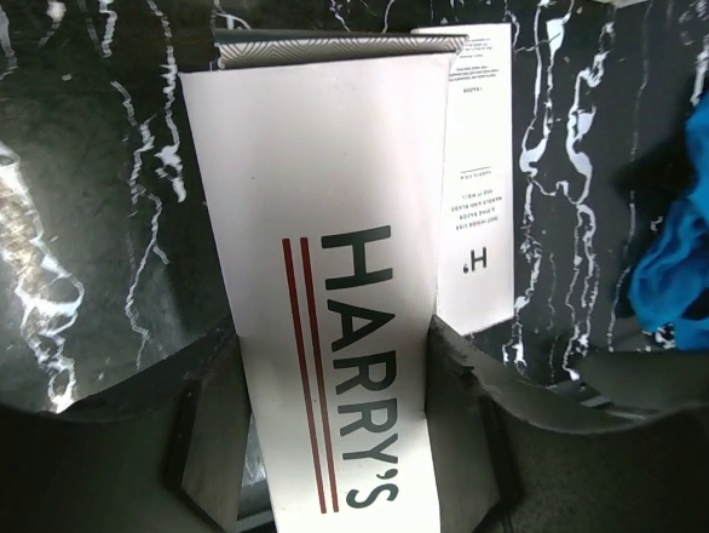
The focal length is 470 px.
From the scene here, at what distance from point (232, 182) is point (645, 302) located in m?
0.377

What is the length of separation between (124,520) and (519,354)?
326 millimetres

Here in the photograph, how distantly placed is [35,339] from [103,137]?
0.100 metres

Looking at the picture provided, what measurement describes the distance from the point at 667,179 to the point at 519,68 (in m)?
0.171

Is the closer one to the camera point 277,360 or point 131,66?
point 277,360

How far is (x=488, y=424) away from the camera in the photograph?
0.084 m

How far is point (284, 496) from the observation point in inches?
5.55

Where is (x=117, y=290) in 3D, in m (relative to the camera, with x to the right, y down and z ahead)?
(-0.115, 0.011, 0.227)

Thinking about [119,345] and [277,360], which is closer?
[277,360]

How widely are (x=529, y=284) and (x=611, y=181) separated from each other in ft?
0.319

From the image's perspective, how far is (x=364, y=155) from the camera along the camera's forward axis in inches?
3.89

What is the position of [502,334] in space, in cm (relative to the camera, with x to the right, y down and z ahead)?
(10.5, 4.8, 33.6)

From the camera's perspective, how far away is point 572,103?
308 millimetres

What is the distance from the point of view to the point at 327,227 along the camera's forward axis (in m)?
0.103

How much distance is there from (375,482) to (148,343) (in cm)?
15.0

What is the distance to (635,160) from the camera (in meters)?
0.345

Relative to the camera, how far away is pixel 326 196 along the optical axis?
101mm

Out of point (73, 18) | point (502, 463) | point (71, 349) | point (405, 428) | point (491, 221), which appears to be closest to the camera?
point (502, 463)

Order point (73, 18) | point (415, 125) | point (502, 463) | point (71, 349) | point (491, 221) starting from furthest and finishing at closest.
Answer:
point (491, 221)
point (71, 349)
point (73, 18)
point (415, 125)
point (502, 463)

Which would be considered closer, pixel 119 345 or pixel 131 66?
pixel 131 66

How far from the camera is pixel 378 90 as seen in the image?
9.5 centimetres

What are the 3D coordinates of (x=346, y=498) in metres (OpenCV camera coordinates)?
(-0.002, 0.071, 0.144)

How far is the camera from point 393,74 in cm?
9.5
